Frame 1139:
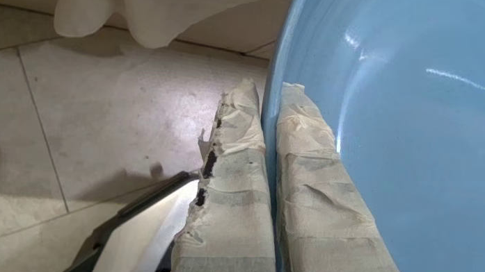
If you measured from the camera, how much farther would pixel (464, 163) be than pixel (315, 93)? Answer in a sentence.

Pixel (464, 163) sits 1.0 in further back.

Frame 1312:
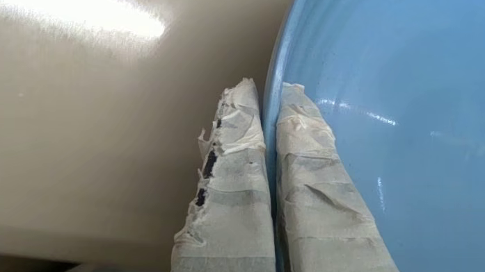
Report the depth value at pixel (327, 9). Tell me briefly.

Around 5.9 in.

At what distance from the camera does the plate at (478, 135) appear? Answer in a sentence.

That's 7.0 in.

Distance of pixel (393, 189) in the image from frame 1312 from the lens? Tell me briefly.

Roughly 6.5 in.

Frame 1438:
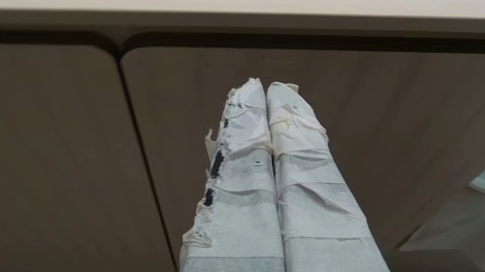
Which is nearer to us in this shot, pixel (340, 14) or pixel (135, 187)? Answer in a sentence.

Pixel (340, 14) is closest.

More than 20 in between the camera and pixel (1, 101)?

no

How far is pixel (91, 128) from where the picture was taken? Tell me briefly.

Close to 17.3 in.

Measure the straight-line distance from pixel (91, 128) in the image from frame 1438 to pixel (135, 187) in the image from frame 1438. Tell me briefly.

Straight line: 5.8 in.

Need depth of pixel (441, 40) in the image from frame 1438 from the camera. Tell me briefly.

About 14.1 in from the camera.

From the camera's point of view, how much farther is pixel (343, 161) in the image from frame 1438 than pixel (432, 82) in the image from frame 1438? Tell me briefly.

4.7 in farther.

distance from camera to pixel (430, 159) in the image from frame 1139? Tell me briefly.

Looks like 6.7 in.

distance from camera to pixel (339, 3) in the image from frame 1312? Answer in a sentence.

The depth is 5.9 in.

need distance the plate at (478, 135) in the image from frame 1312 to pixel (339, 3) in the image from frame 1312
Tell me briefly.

Around 3.0 in.

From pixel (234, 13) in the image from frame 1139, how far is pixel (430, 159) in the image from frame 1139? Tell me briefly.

~20.6 in

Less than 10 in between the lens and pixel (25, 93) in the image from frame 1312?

yes

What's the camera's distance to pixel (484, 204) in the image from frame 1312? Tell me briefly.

About 7.0 in.

